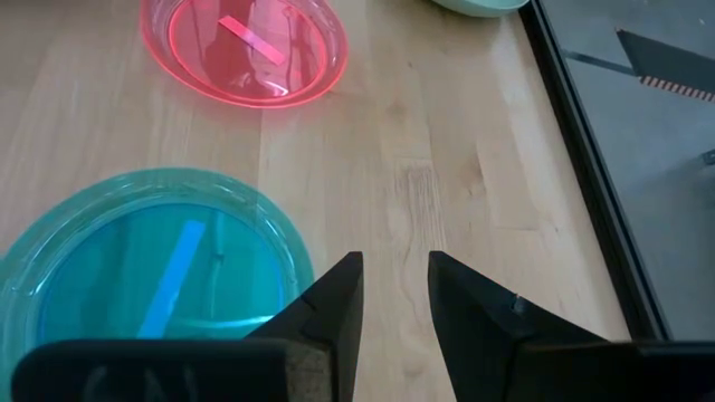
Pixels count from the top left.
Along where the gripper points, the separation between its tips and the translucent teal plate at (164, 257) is 3.6 in.
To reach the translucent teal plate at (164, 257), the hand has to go left.
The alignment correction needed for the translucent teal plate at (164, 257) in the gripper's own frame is 4.9 in left and 1.8 in down.
